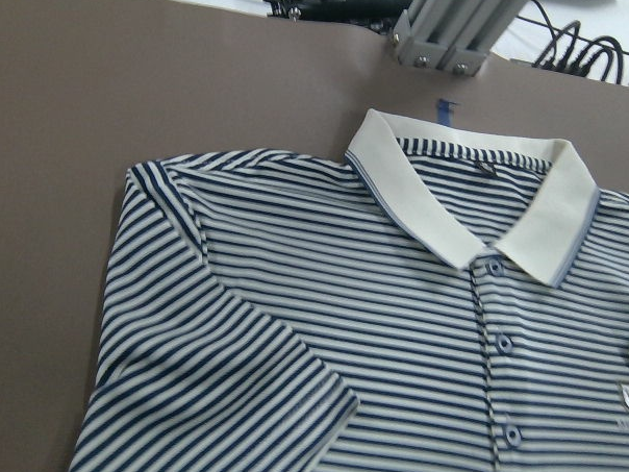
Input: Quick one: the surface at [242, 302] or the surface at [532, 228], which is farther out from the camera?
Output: surface at [532, 228]
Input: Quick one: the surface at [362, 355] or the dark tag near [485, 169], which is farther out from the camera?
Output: dark tag near [485, 169]
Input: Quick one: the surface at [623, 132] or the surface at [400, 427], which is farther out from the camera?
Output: surface at [623, 132]
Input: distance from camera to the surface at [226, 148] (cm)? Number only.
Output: 28.6
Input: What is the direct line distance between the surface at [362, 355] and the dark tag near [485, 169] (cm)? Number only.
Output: 15.8
